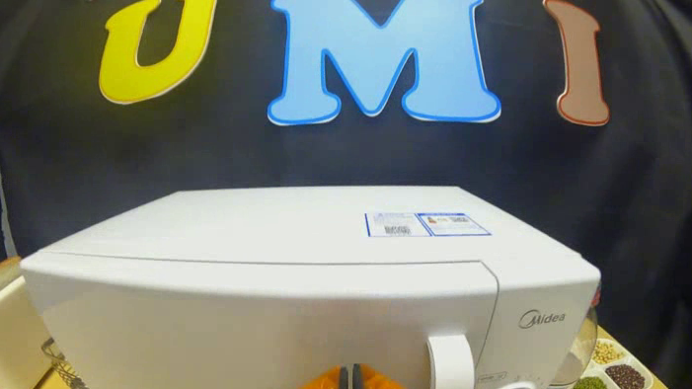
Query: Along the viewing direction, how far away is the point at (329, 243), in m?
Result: It's 0.180m away.
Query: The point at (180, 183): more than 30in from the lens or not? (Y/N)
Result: N.
